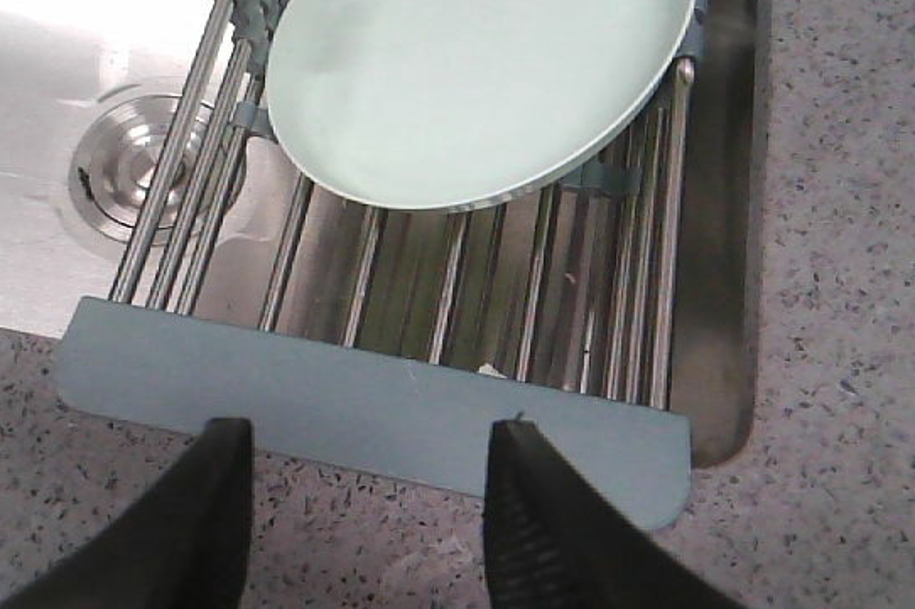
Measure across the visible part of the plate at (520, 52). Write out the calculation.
True size ≈ 17.5 cm
Edge pixels: (270, 52), (674, 52)
Size in the image = 674 - 270 = 404 px
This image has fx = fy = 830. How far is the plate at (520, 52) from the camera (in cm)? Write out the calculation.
Distance = focal length × true size / size in the image = 830 × 17.5 / 404 = 36.0 cm
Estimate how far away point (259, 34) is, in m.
0.381
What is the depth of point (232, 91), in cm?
37.2
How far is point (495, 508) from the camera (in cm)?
11.1
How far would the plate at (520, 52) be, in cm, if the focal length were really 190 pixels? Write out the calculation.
Distance = focal length × true size / size in the image = 190 × 17.5 / 404 = 8.2 cm
